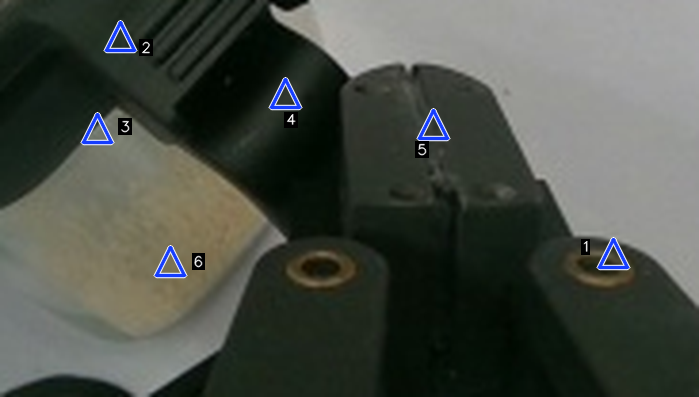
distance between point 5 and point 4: 0.017 metres
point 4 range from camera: 0.082 metres
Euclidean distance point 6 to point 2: 0.066 metres
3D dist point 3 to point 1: 0.068 metres
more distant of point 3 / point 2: point 3
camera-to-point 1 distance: 0.075 metres
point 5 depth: 0.089 metres
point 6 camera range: 0.147 metres
